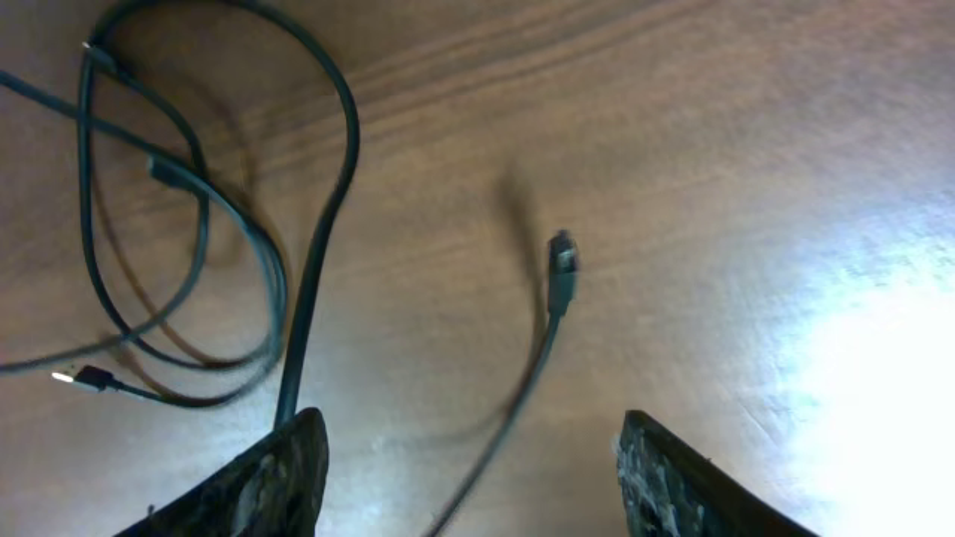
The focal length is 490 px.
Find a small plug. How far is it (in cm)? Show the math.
Position in the image: (561, 267)
Edges: (561, 315), (564, 230)
Size in pixels = sqrt((564 - 561)^2 + (315 - 230)^2) = 85 px
True size ≈ 4.5 cm
Depth = focal length * true size / size in pixels = 490 * 4.5 / 85 = 25.9 cm
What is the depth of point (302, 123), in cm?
26.6
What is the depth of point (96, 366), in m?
0.354
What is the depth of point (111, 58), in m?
0.285
